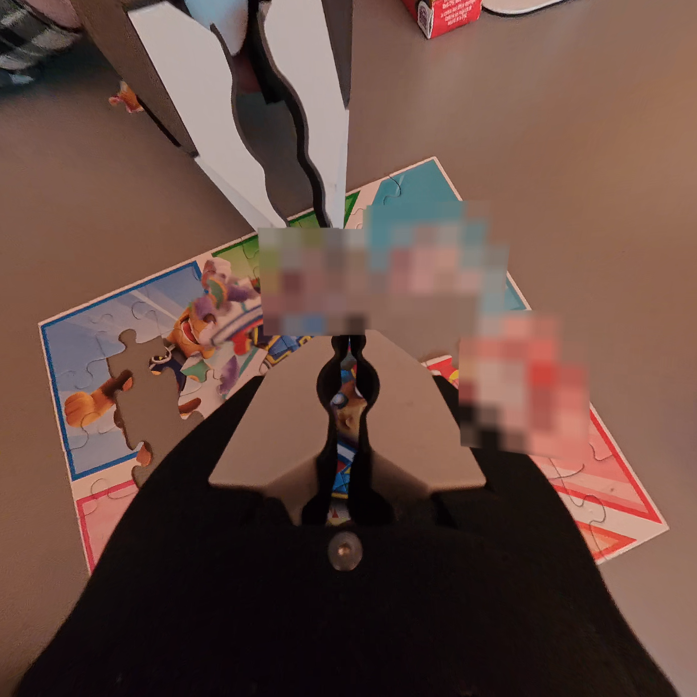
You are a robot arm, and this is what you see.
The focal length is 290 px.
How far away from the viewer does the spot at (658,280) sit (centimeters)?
16.2

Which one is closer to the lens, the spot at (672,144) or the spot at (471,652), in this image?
spot at (471,652)

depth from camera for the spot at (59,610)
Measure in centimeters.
14.2

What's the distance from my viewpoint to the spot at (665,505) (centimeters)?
13.8

